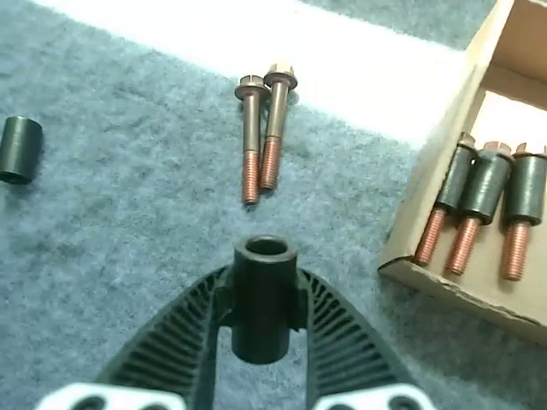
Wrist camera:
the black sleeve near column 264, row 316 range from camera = 0.114 meters.
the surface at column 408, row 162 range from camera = 0.220 meters.
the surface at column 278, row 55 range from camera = 0.242 meters.
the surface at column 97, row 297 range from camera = 0.199 meters.
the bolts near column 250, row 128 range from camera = 0.216 meters.
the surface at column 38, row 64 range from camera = 0.240 meters.
